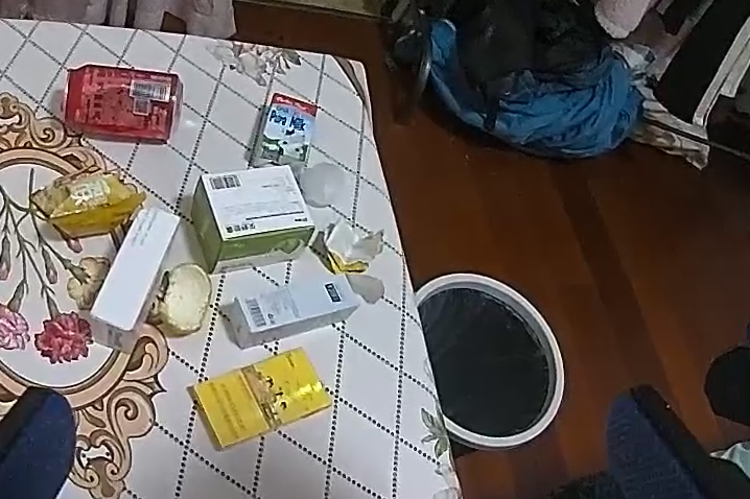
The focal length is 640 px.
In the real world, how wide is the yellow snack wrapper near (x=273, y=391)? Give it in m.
roughly 0.052 m
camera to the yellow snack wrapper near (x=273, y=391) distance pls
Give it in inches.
Close to 18.9 in.
